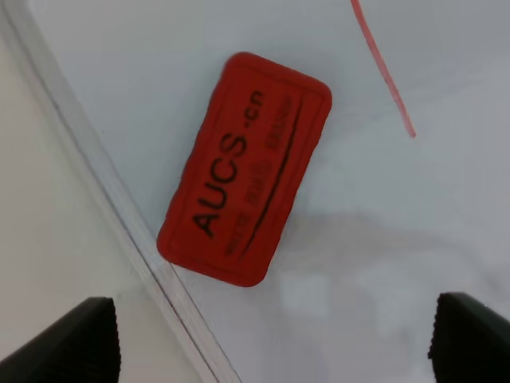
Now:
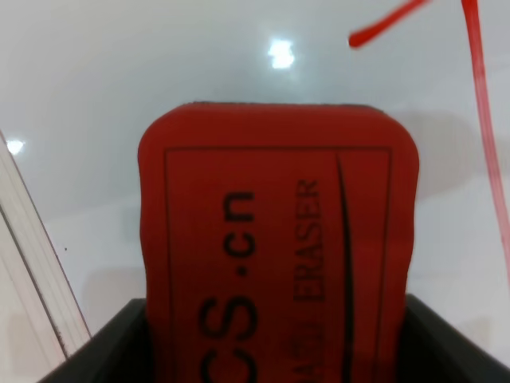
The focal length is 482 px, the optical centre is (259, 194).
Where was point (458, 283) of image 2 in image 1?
[373, 127]
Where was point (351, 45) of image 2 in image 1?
out of view
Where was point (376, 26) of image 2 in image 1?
out of view
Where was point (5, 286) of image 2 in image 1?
[83, 176]
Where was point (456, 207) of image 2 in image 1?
[360, 76]
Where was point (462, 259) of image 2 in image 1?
[372, 110]
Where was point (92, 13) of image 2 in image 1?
out of view
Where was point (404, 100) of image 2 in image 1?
[313, 13]
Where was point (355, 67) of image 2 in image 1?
out of view
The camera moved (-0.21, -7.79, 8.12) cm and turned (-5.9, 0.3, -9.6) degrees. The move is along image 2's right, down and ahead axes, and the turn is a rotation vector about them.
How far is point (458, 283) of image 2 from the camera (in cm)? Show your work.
In image 1: (373, 127)
Lens distortion: small
Corrected for the turn = (373, 127) rotated by (5.9, -0.3, 9.6) degrees = (386, 96)
Shift in y = 96 - 283 = -187 px
Pixels from centre = 96 - 194 = -98 px
Depth = (focal length · move down - pixels from centre · move ahead) / shift = (482 · (-7.79) - (-98) · 8.12) / (-187) = (-3754.78 - (-795.76)) / (-187) = -2959.02 / (-187) = 15.8 cm
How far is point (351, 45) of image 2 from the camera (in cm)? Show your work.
In image 1: out of view, so can't triangulate
Depth by eye ≈ 14.2 cm
